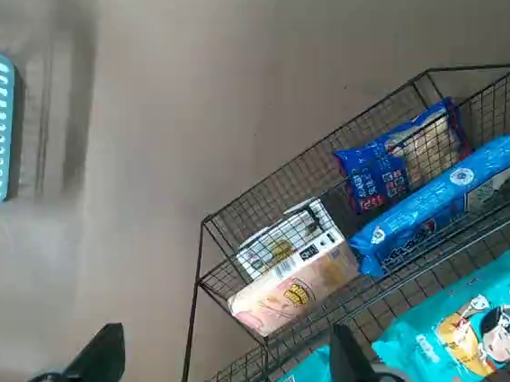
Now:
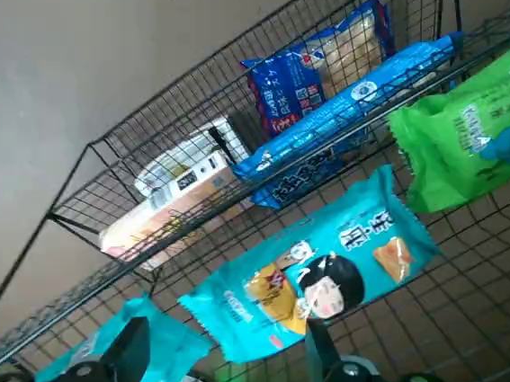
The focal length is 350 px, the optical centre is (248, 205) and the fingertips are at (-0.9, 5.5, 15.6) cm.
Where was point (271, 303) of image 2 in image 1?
[458, 346]
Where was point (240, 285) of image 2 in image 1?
[430, 330]
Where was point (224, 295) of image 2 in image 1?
[416, 339]
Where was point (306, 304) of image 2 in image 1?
[483, 348]
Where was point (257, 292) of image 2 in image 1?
[447, 336]
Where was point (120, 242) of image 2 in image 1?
[248, 307]
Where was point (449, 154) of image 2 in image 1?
out of view
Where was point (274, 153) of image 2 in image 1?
[386, 228]
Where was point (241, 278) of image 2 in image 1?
[428, 325]
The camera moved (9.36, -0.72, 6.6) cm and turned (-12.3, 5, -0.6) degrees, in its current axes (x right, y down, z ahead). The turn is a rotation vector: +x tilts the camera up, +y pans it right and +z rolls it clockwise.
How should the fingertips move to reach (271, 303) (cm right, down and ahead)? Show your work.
Same point in image 1: (458, 346)
Lens distortion: small
Without the rotation = (458, 346) rotated by (12.3, -5, 0.6) degrees = (407, 262)
Parallax in x = 407 - 271 = 136 px
Pixels from centre = 407 - 248 = 159 px
Depth = (focal length * move right - pixels from centre * move ahead) / parallax = (350 * 9.36 - 159 * 6.6) / 136 = (3276 - 1049.4) / 136 = 2226.6 / 136 = 16.4 cm
Right of the camera = (x - centre x) * depth / focal length = (271 - 248) * 16.4 / 350 = 1.1 cm
Down from the camera = (y - centre y) * depth / focal length = (303 - 205) * 16.4 / 350 = 4.6 cm
From the fingertips = (right, down, depth) - fingertips = (1.1, 4.6, 16.4) - (-0.9, 5.5, 15.6) = (2.0, -0.9, 0.8) cm
If I closed now, would that point be between the fingertips? maybe
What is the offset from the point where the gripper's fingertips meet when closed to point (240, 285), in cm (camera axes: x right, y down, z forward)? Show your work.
Same point in image 1: (430, 330)
Lens distortion: small
Without the rotation = (430, 330) rotated by (12.3, -5, 0.6) degrees = (384, 249)
Parallax in x = 384 - 240 = 144 px
Pixels from centre = 384 - 248 = 136 px
Depth = (focal length * move right - pixels from centre * move ahead) / parallax = (350 * 9.36 - 136 * 6.6) / 144 = (3276 - 897.6) / 144 = 2378.4 / 144 = 16.5 cm
Right of the camera = (x - centre x) * depth / focal length = (240 - 248) * 16.5 / 350 = -0.4 cm
Down from the camera = (y - centre y) * depth / focal length = (285 - 205) * 16.5 / 350 = 3.8 cm
From the fingertips = (right, down, depth) - fingertips = (-0.4, 3.8, 16.5) - (-0.9, 5.5, 15.6) = (0.5, -1.7, 0.9) cm
If I closed now, would that point be between the fingertips? maybe
